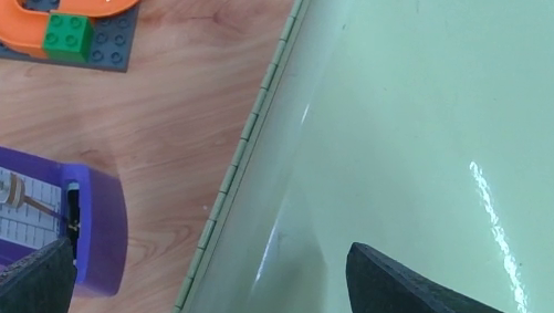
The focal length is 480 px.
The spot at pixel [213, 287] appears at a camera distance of 164 mm.
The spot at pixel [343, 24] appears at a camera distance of 190 mm.
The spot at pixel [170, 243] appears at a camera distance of 358 mm.
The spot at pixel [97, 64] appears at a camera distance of 387 mm.
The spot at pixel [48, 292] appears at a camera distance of 117 mm.
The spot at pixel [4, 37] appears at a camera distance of 369 mm.
